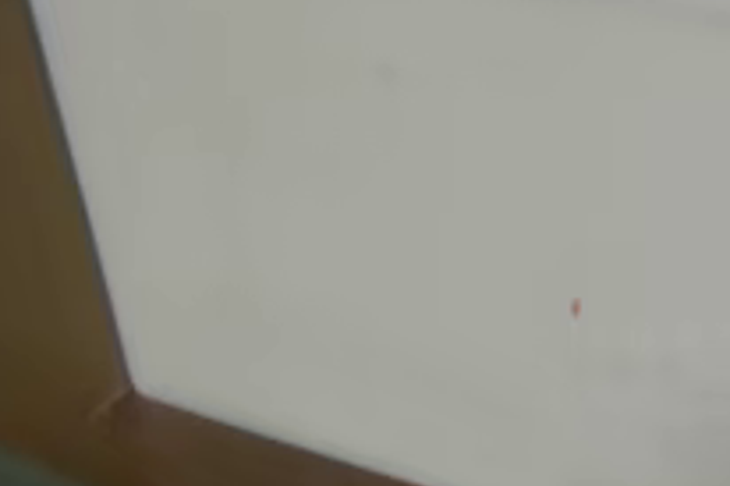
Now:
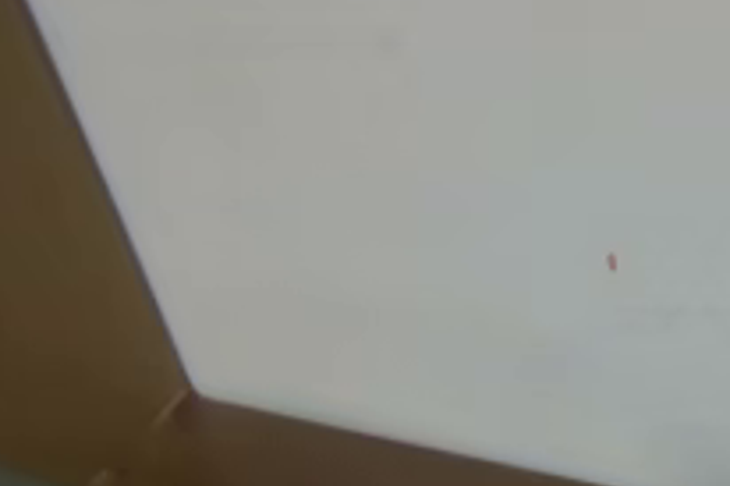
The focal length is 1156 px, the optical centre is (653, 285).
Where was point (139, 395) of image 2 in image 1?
[81, 389]
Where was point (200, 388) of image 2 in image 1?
[141, 387]
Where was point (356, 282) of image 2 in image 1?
[317, 299]
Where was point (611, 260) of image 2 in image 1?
[573, 307]
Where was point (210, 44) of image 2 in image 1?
[207, 54]
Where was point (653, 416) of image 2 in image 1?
[594, 460]
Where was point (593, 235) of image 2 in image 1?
[560, 281]
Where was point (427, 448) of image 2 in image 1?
[363, 469]
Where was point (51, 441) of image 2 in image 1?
out of view
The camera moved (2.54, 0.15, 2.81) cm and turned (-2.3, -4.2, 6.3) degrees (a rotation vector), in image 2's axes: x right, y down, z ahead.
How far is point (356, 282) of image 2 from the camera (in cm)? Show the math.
Match in image 1: (317, 299)
Lens distortion: small
Without the rotation = (317, 299) rotated by (2.3, 4.2, -6.3) degrees = (408, 284)
Shift in x = 408 − 356 = 52 px
Pixels from centre = 408 − 653 = -245 px
Depth = (focal length × move right − pixels from centre × move ahead) / shift = (1156 × 2.54 − (-245) × 2.81) / 52 = (2936.24 − (-688.45)) / 52 = 3624.69 / 52 = 69.7 cm
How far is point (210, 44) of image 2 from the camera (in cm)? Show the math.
Match in image 1: (207, 54)
Lens distortion: small
Without the rotation = (207, 54) rotated by (2.3, 4.2, -6.3) degrees = (274, 57)
Shift in x = 274 − 210 = 64 px
Pixels from centre = 274 − 653 = -379 px
Depth = (focal length × move right − pixels from centre × move ahead) / shift = (1156 × 2.54 − (-379) × 2.81) / 64 = (2936.24 − (-1064.99)) / 64 = 4001.23 / 64 = 62.5 cm
